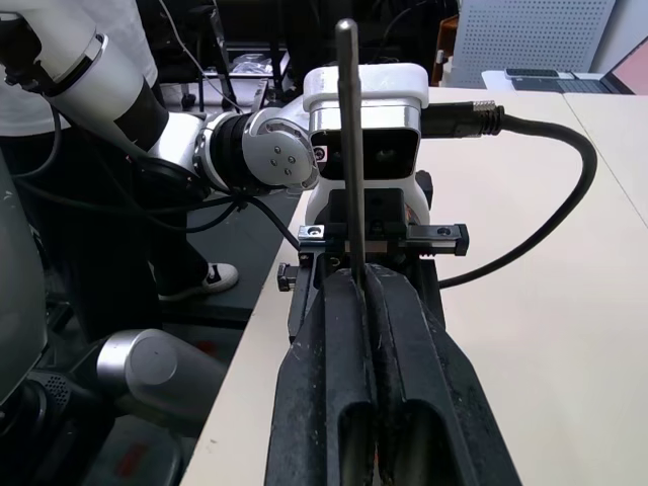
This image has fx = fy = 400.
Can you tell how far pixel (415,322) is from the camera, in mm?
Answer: 69 mm
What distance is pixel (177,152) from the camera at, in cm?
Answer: 33.1 cm
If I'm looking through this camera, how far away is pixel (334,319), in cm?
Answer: 7.0 cm
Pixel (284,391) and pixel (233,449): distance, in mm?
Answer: 240 mm
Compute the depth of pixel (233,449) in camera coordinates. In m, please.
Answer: 0.266 m
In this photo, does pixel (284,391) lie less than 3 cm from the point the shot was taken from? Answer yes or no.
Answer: No
